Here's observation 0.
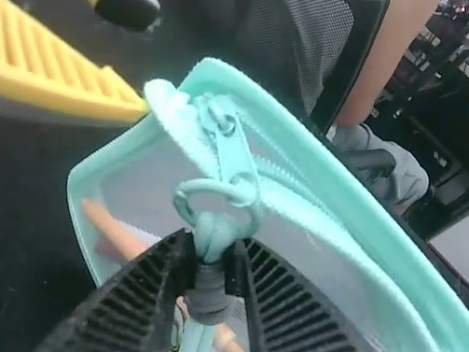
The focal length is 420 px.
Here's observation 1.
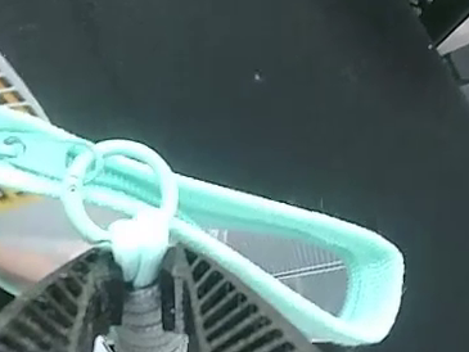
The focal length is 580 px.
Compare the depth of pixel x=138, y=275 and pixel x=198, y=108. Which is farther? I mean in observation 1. Pixel x=198, y=108
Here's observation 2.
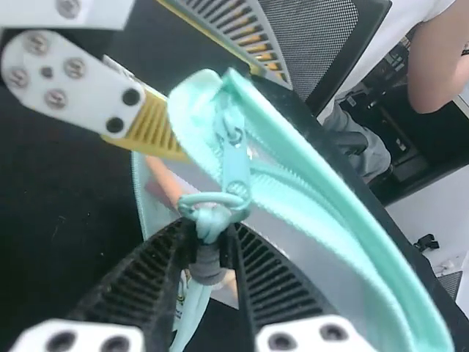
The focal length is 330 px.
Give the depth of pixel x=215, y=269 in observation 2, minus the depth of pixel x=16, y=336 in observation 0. -102 mm
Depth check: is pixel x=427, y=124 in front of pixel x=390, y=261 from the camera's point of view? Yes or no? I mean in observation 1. No
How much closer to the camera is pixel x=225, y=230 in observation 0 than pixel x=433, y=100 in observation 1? 344 mm
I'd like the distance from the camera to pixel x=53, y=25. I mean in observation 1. 358 mm
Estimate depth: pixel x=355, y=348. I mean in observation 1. 371 mm
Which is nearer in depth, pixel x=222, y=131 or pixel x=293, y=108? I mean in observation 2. Pixel x=222, y=131
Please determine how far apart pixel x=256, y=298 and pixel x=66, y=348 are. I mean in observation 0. 41 mm
